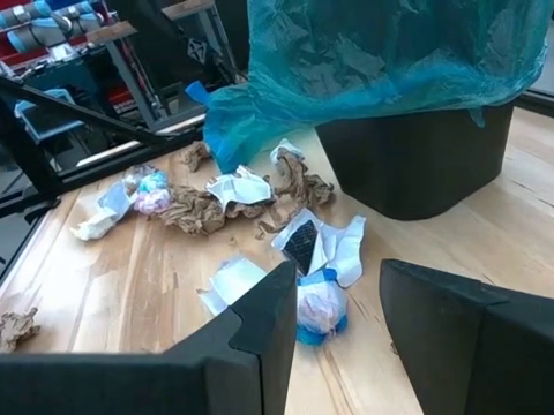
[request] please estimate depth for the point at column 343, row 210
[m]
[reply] 0.407 m
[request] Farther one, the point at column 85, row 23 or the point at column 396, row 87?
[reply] the point at column 85, row 23
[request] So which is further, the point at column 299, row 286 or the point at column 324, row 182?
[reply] the point at column 324, row 182
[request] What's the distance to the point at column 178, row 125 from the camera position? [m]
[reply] 0.857 m
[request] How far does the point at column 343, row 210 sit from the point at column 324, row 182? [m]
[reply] 0.047 m
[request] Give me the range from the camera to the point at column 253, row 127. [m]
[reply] 0.562 m
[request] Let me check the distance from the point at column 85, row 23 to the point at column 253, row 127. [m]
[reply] 3.128 m
